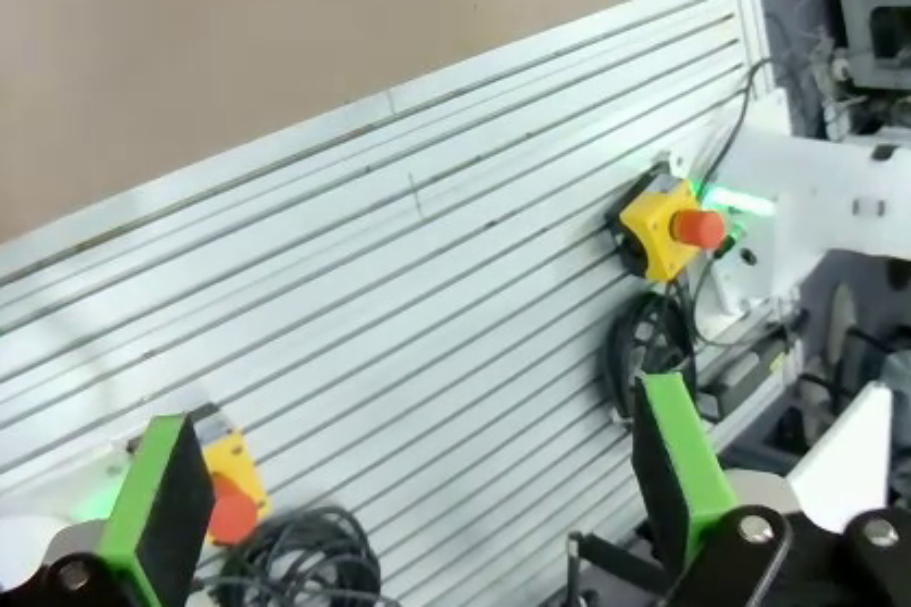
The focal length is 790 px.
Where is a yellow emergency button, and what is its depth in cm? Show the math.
Pixel: (679, 227)
Edge pixels: (634, 197), (693, 256)
Span in pixels = √((693 − 634)² + (256 − 197)²) = 83 px
Real span ≈ 8.3 cm
Depth = focal length × real span ÷ span in pixels = 790 × 8.3 ÷ 83 = 79.0 cm
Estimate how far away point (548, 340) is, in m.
0.747
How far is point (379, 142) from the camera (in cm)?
62.0
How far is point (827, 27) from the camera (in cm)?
234.9
